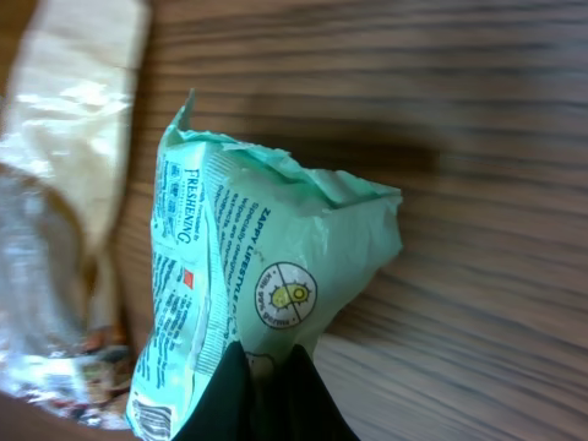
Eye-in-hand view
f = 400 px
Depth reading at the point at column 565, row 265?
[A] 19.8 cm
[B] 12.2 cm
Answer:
[B]
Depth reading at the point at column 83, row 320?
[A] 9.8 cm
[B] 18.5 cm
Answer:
[B]
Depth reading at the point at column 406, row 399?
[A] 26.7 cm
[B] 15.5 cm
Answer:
[B]
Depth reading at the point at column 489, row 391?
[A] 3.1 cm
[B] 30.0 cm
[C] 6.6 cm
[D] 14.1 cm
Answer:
[D]
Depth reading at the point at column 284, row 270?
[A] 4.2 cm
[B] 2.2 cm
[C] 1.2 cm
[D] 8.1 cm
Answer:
[D]
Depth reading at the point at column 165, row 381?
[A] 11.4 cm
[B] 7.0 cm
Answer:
[A]
